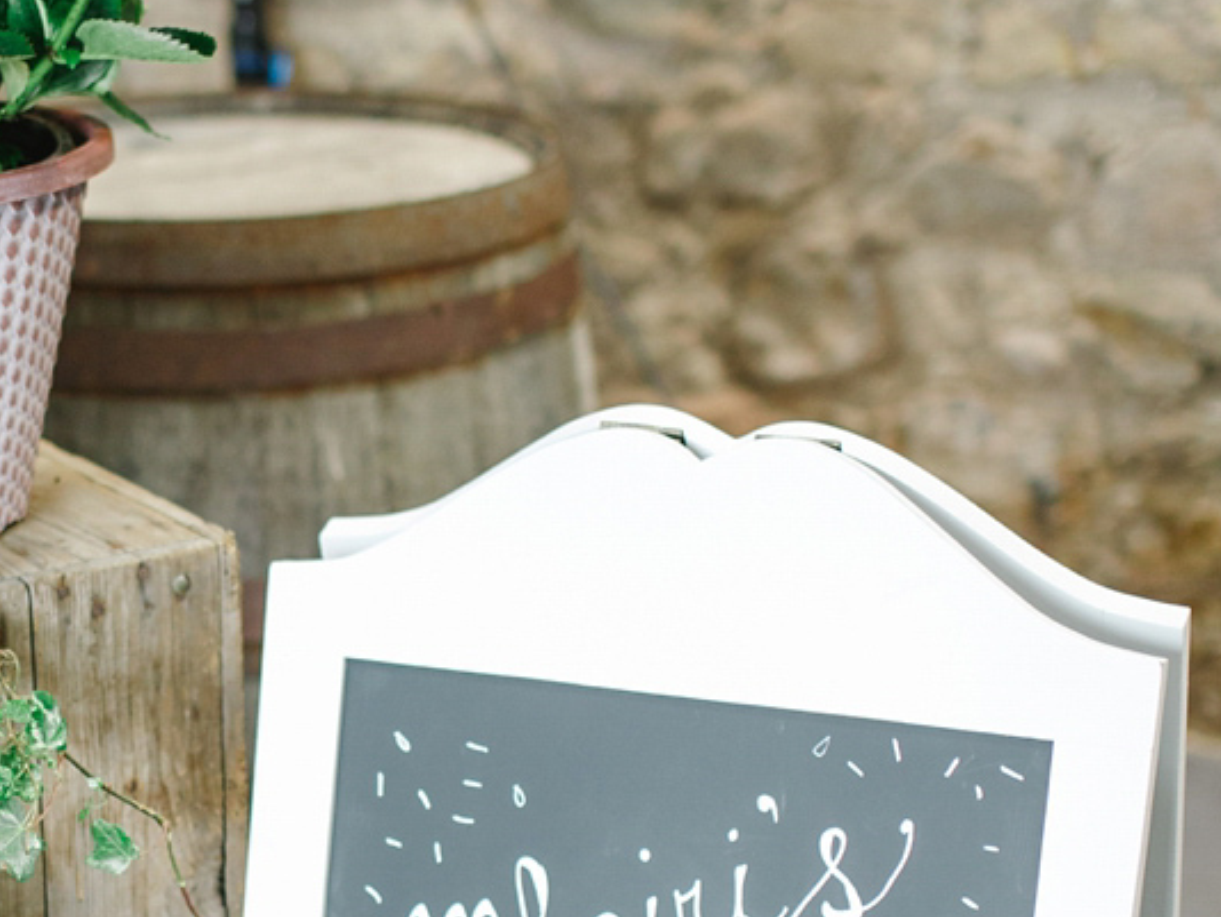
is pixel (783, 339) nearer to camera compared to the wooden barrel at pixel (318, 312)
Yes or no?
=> No
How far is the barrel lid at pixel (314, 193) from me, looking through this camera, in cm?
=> 224.4
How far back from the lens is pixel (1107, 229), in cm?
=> 296.4
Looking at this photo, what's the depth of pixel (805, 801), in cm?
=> 157.9
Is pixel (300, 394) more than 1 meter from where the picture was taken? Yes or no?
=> Yes
